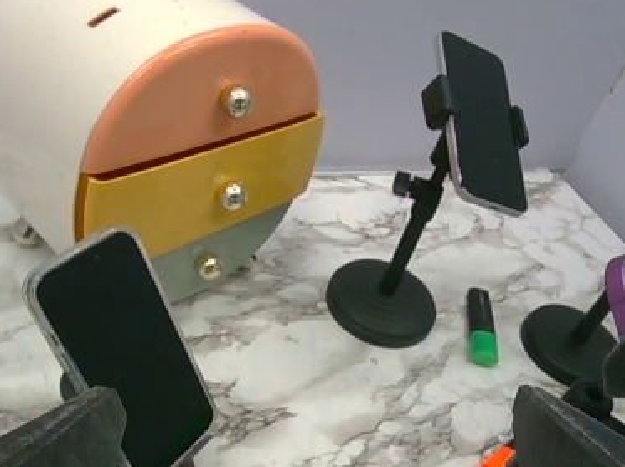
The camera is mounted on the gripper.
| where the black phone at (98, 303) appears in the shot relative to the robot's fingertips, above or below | Above. |
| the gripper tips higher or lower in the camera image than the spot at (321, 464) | Higher. |
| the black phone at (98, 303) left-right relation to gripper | Left. |
